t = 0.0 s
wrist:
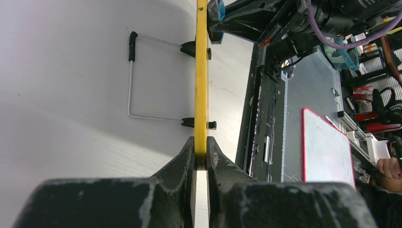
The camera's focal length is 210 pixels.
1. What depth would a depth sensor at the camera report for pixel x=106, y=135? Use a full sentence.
The depth of pixel x=106, y=135 is 290 mm.
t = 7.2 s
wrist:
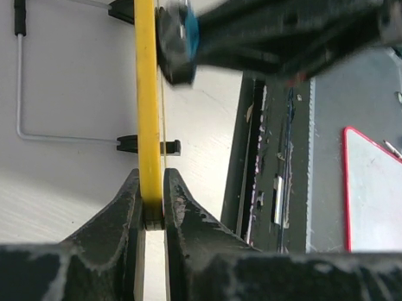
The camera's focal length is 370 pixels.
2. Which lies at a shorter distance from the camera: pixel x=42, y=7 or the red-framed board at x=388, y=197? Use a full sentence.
In the depth comparison of pixel x=42, y=7 and the red-framed board at x=388, y=197, the closer one is pixel x=42, y=7.
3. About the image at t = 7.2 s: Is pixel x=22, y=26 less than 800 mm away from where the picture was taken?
yep
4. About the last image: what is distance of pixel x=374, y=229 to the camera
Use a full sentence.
Relative to the camera, pixel x=374, y=229 sits at a depth of 683 mm.
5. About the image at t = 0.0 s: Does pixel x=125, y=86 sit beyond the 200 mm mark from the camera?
yep
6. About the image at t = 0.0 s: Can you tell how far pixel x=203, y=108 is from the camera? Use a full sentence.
The depth of pixel x=203, y=108 is 121 mm.
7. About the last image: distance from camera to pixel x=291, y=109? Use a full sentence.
Pixel x=291, y=109 has a depth from the camera of 614 mm.
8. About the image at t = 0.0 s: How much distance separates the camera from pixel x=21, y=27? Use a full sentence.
Pixel x=21, y=27 has a depth from the camera of 261 mm.
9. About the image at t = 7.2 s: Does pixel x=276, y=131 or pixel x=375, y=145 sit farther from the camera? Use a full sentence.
When pixel x=276, y=131 and pixel x=375, y=145 are compared by camera distance, the farther is pixel x=375, y=145.
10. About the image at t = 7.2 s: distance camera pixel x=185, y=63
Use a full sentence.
Pixel x=185, y=63 lies at roughly 229 mm from the camera.
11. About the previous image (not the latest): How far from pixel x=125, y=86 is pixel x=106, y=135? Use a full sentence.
From pixel x=106, y=135 to pixel x=125, y=86 it is 85 mm.
